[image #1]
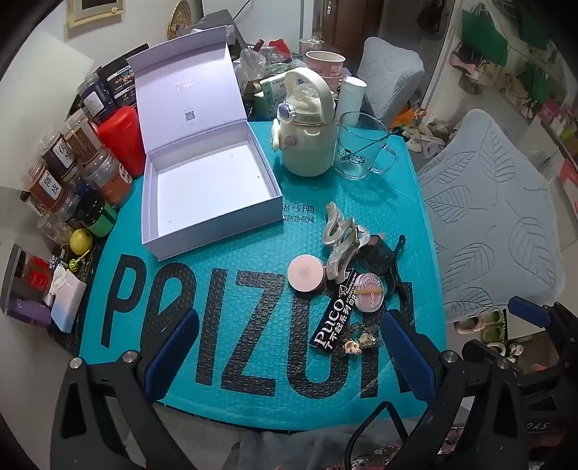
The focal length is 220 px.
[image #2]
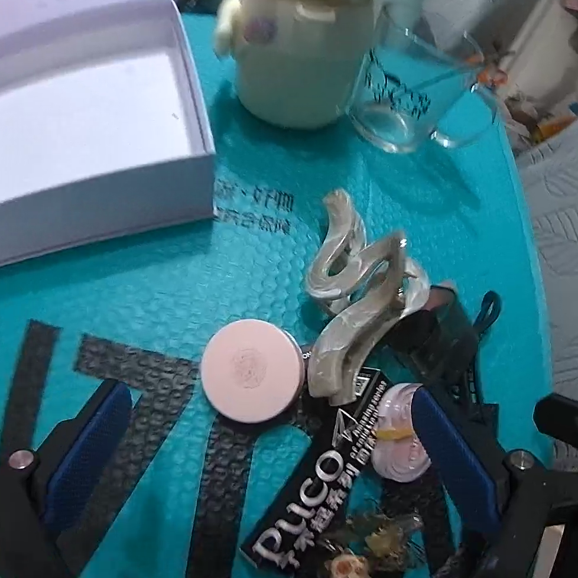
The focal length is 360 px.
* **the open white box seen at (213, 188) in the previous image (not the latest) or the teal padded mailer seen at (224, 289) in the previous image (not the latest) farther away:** the open white box
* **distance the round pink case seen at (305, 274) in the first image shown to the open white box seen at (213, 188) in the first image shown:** 236mm
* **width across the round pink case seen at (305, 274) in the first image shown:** 52mm
